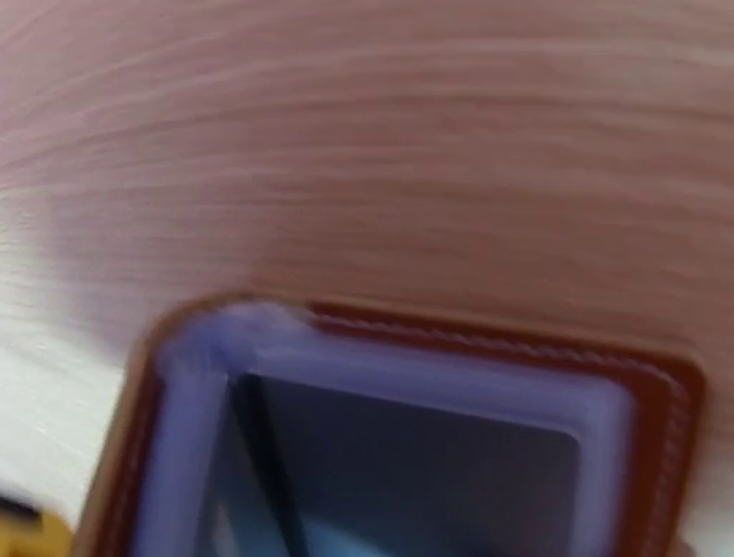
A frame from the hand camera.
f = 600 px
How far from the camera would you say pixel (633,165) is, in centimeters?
6.1cm
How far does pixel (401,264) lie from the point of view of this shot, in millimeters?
82mm
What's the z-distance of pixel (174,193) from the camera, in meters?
0.101m
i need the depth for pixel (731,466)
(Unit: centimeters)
6.6cm
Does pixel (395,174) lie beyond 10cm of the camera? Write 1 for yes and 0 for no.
0
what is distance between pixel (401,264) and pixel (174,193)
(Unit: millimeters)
45mm
